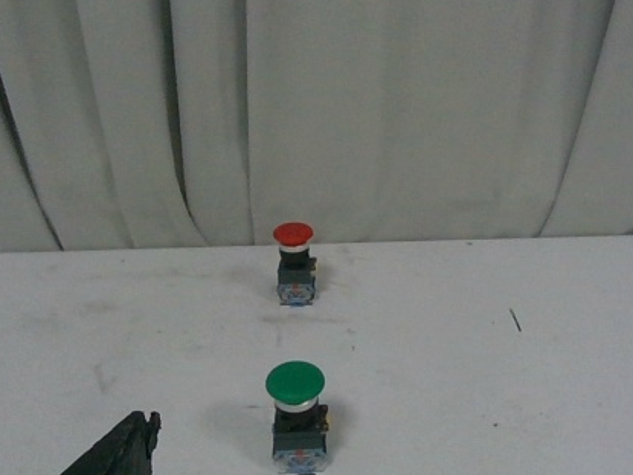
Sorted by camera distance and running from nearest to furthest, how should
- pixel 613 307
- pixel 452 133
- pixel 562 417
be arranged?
pixel 562 417
pixel 613 307
pixel 452 133

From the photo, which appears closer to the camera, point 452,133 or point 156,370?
point 156,370

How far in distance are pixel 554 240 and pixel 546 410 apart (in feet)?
0.95

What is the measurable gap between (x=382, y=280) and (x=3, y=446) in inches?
14.62

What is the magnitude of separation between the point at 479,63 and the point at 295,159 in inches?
8.06

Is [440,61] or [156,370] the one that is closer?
[156,370]

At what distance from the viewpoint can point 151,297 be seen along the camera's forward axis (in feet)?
2.03

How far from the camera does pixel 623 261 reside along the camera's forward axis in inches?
25.36

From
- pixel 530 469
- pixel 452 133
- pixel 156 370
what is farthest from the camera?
pixel 452 133

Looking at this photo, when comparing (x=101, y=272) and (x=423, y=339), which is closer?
(x=423, y=339)

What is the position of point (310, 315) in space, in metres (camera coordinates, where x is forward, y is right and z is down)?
(0.580, -0.006, 0.075)

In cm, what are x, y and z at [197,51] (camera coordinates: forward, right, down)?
(57.5, -11.0, -17.1)

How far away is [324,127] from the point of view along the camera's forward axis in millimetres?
622

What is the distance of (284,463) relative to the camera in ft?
1.31

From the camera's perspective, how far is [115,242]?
70.9 cm

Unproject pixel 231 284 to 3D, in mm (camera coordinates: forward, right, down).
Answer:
(634, -89, 50)

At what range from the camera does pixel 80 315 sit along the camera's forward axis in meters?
0.60

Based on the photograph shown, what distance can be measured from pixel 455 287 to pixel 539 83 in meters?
0.22

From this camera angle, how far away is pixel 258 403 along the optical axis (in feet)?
1.56

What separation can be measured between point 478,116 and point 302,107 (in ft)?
0.58

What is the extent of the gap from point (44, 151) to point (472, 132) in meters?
0.44

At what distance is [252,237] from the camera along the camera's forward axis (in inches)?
27.75

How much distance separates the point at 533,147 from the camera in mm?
632
